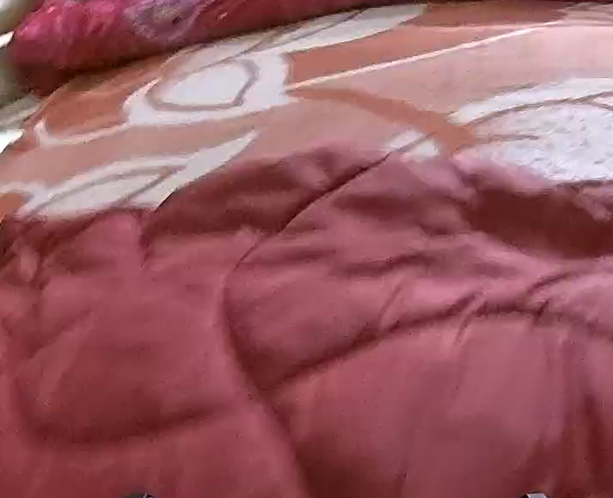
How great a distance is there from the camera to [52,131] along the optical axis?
88.0 centimetres

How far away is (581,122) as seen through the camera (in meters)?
0.45

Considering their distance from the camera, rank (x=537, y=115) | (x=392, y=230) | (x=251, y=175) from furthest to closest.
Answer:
(x=537, y=115) → (x=251, y=175) → (x=392, y=230)

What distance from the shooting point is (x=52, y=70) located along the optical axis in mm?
1188

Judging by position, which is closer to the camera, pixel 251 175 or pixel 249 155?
pixel 251 175

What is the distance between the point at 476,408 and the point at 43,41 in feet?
4.50

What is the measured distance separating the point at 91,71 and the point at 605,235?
4.182ft

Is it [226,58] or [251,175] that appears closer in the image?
[251,175]

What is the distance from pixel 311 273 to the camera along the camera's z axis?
0.642 ft

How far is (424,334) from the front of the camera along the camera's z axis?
16.1 cm

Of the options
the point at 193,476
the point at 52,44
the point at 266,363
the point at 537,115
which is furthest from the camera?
the point at 52,44

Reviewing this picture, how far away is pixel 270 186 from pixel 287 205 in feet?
0.06

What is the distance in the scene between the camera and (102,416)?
0.17m

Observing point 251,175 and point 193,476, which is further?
point 251,175

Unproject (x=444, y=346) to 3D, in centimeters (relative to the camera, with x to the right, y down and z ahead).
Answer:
(4.2, 2.9, 15.5)

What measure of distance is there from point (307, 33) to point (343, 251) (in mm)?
807

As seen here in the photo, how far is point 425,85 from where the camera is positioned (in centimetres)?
58.3

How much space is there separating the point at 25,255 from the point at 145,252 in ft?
0.33

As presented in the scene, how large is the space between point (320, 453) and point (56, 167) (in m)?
0.71

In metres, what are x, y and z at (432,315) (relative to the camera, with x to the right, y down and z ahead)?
(0.041, 0.021, 0.169)

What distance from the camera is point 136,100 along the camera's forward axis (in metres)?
0.86

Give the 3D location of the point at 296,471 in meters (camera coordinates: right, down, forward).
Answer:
(-0.003, 0.060, 0.134)

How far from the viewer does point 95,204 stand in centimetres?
56.8
